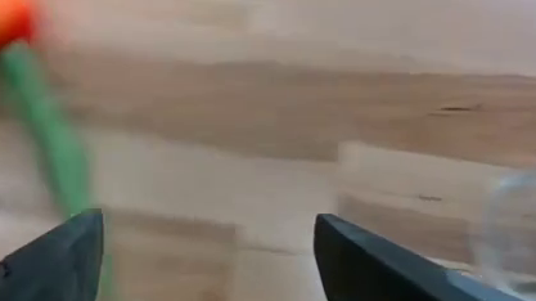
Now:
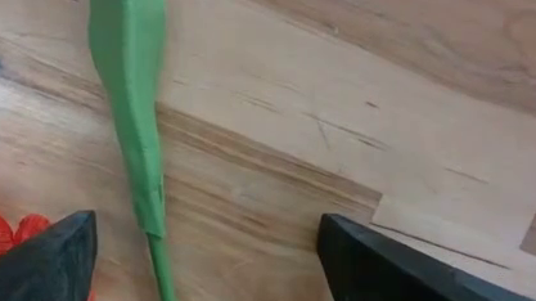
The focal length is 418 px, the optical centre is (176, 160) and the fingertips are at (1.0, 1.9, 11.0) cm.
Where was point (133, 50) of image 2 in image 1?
[66, 180]
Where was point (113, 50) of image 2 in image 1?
[54, 179]
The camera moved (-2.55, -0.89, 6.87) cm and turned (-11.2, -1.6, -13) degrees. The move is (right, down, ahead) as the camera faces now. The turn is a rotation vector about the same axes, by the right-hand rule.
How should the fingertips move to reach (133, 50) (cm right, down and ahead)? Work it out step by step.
In image 1: (66, 180)
Lens distortion: small
Without the rotation = (66, 180) rotated by (11.2, 1.6, 13) degrees = (84, 74)
Parallax in x = 84 - 133 = -49 px
Pixels from centre = 84 - 176 = -92 px
Depth = (focal length × move right - pixels from centre × move ahead) / parallax = (418 × (-2.55) - (-92) × 6.87) / (-49) = (-1065.9 - (-632.04)) / (-49) = -433.86 / (-49) = 8.9 cm
Right of the camera = (x - centre x) × depth / focal length = (133 - 176) × 8.9 / 418 = -0.9 cm
Down from the camera = (y - centre y) × depth / focal length = (50 - 160) × 8.9 / 418 = -2.3 cm
From the fingertips = (right, down, depth) - fingertips = (-0.9, -2.3, 8.9) - (1.0, 1.9, 11.0) = (-1.9, -4.2, -2.1) cm
If I closed now, would that point be between the fingertips? no
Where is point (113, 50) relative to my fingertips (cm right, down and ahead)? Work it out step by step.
In image 1: (54, 179)
Lens distortion: small
Without the rotation = (54, 179) rotated by (11.2, 1.6, 13) degrees = (73, 71)
Parallax in x = 73 - 113 = -40 px
Pixels from centre = 73 - 176 = -103 px
Depth = (focal length × move right - pixels from centre × move ahead) / parallax = (418 × (-2.55) - (-103) × 6.87) / (-40) = (-1065.9 - (-707.61)) / (-40) = -358.29 / (-40) = 9.0 cm
Right of the camera = (x - centre x) × depth / focal length = (113 - 176) × 9.0 / 418 = -1.4 cm
Down from the camera = (y - centre y) × depth / focal length = (50 - 160) × 9.0 / 418 = -2.4 cm
From the fingertips = (right, down, depth) - fingertips = (-1.4, -2.4, 9.0) - (1.0, 1.9, 11.0) = (-2.4, -4.3, -2.0) cm
If I closed now, would that point be between the fingertips? no
